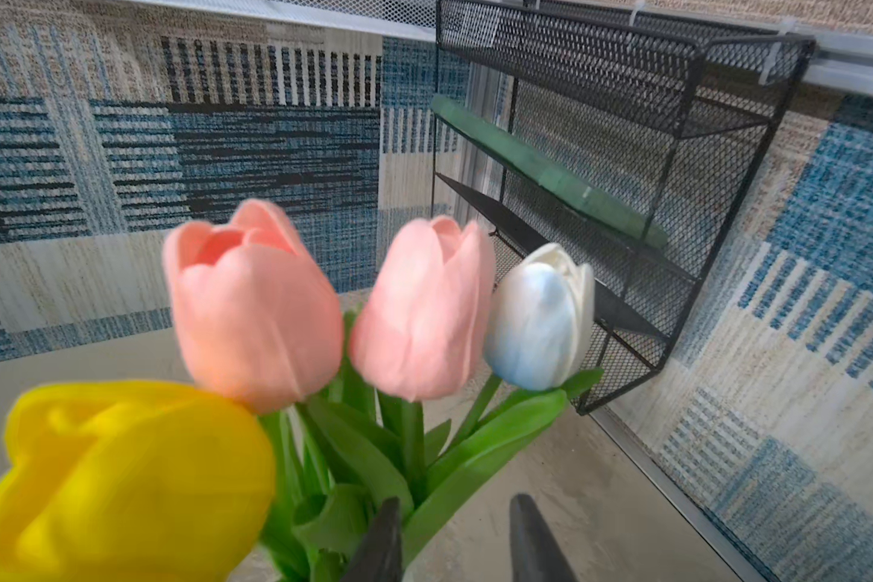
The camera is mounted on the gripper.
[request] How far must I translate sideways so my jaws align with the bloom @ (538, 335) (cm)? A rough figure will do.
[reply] For the bloom @ (538, 335): 2 cm to the right.
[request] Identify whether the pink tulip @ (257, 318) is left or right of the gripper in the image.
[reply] Left.
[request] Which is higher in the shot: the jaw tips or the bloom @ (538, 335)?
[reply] The bloom @ (538, 335) is higher in the shot.
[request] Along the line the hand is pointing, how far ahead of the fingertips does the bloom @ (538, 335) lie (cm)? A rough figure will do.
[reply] Estimated 4 cm.
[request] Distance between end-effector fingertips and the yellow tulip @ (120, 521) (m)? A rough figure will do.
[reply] About 0.07 m from the yellow tulip @ (120, 521).
